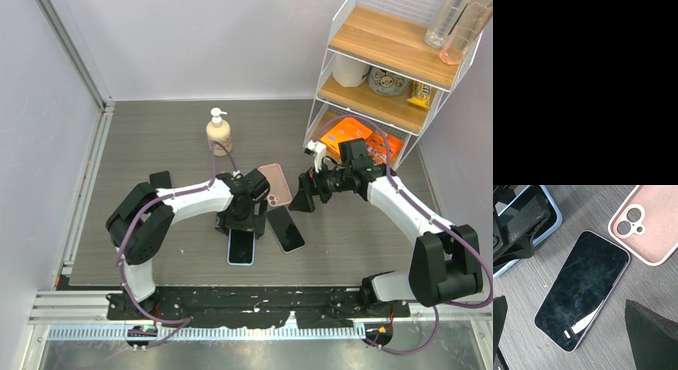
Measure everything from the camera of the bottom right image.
[request] If you measured the bare phone @ (582,289) with a tape, what would you get along its longest side? (in centimeters)
[reply] 14.6
[request] will need to grip the bare phone @ (582,289), how wide is it
(in centimeters)
[reply] 7.2
[request] What's the distance to the bare phone @ (582,289) from the camera position? (in centimeters)
[reply] 26.6
